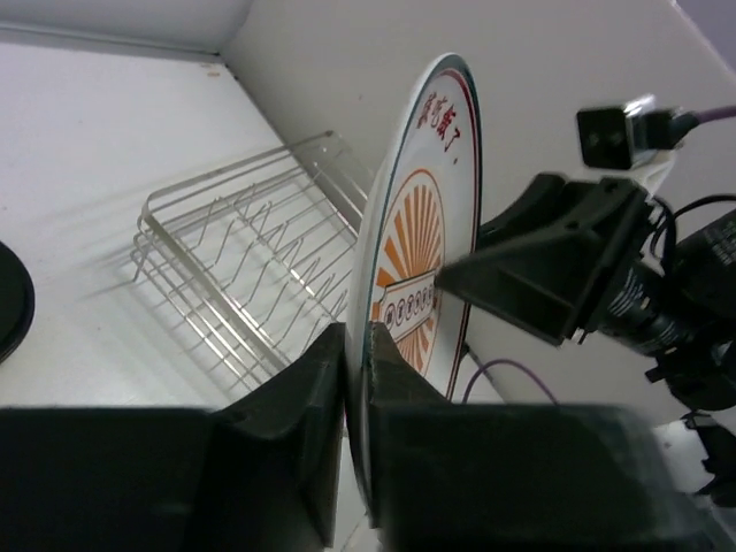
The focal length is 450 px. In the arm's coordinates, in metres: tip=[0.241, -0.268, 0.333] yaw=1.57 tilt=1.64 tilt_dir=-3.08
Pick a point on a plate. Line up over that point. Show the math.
Plate: at (422, 209)
Spot straight below the gripper: (73, 542)
Offset right in the image ≈ 0.020 m
Offset up in the image ≈ 0.065 m
Image right, in the arm's axes = (cos(yaw), sin(yaw)) = (cos(1.57), sin(1.57)) = (0.001, 1.000)
Image up, in the arm's axes = (-sin(yaw), cos(yaw)) = (-1.000, 0.001)
Move = offset right × image right + offset up × image up = 0.020 × (0.001, 1.000) + 0.065 × (-1.000, 0.001) = (-0.065, 0.020) m
Target = tip + move = (0.241, -0.268) + (-0.065, 0.020) = (0.176, -0.248) m
Length of the move = √((-0.065)² + 0.020²) = 0.068 m
Lined up already (within 0.02 m)? 0.068 ≥ 0.02, so no
